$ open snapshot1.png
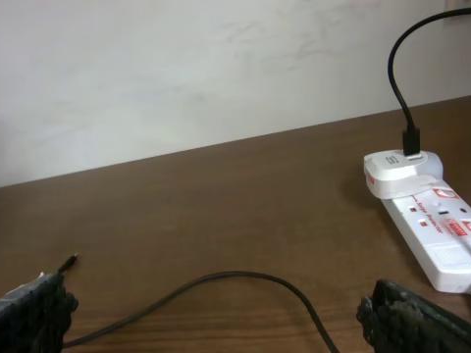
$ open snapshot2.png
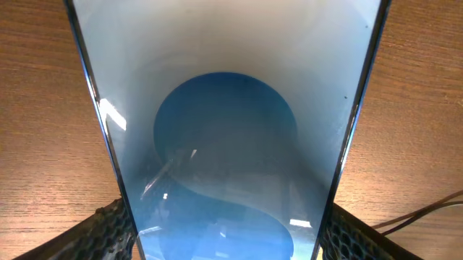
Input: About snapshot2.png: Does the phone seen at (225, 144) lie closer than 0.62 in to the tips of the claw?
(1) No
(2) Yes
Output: 1
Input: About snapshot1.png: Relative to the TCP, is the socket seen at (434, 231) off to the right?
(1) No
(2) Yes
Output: 2
